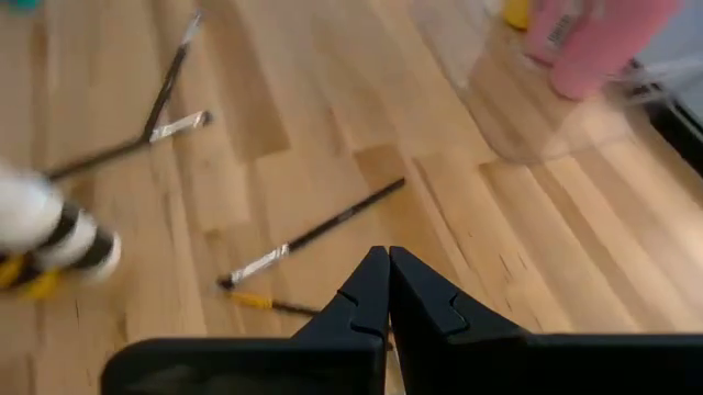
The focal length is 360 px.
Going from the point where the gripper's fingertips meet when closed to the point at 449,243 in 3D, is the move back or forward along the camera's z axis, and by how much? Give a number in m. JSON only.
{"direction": "forward", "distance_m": 0.148}

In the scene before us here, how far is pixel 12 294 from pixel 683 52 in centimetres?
59.0

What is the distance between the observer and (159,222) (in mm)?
248

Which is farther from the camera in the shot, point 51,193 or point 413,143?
point 413,143

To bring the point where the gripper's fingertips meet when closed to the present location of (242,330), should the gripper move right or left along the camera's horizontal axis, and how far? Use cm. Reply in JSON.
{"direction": "left", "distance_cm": 8.2}

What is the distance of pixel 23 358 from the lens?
0.20m

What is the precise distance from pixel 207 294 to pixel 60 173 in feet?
0.49

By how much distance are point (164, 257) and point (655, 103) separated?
432mm

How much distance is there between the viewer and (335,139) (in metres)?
0.29

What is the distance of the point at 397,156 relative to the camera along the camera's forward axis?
28.9 centimetres

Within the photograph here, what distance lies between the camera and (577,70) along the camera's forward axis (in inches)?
12.08

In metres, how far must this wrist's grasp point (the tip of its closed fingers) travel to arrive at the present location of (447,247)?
0.16

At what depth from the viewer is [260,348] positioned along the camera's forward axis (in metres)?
0.03

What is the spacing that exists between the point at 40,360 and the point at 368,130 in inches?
10.34

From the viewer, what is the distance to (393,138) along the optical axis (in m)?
0.30

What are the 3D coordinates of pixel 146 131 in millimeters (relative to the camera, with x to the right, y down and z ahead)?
(-168, -53, 281)

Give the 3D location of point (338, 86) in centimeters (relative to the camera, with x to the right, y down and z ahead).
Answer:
(-1.7, -10.1, 32.1)

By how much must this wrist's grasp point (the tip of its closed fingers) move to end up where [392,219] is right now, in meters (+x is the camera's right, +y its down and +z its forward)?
(0.015, -0.002, 0.153)

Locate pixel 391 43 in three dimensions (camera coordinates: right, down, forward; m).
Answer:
(0.033, -0.153, 0.352)

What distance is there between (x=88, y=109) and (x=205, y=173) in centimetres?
12.1

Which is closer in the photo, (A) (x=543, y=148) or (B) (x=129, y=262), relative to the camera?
(B) (x=129, y=262)

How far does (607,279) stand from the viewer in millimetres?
252

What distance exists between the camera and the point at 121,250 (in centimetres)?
23.6

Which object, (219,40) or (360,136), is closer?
(360,136)

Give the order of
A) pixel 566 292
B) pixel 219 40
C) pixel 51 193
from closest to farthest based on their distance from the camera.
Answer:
pixel 51 193, pixel 566 292, pixel 219 40

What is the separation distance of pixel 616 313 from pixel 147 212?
333 millimetres

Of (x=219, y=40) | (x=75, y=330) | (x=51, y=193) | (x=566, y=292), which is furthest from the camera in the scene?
(x=219, y=40)
